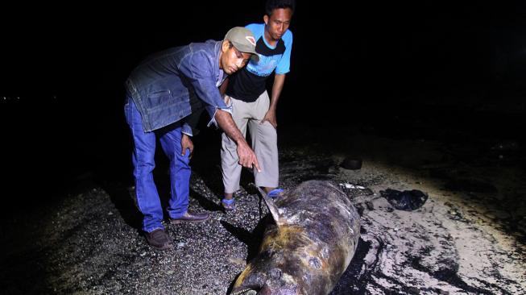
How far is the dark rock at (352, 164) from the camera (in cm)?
530.5
